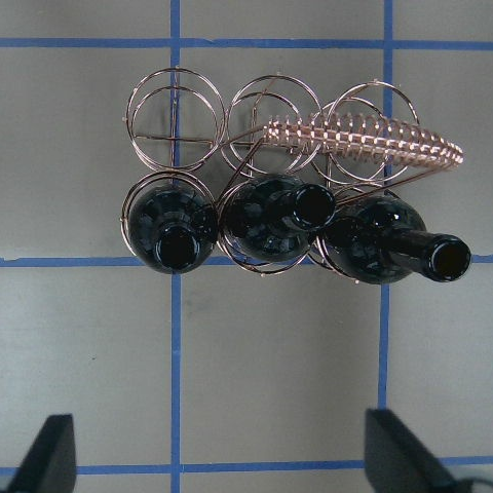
What lateral offset separates the bottle @ (378, 241) from the gripper's fingertips? -> 0.132 m to the right
What's the depth of the bottle @ (378, 241) in this frame? -> 0.347 m
Vertical offset of the bottle @ (378, 241) w.r.t. gripper axis, end-effector frame. -> 0.044 m up
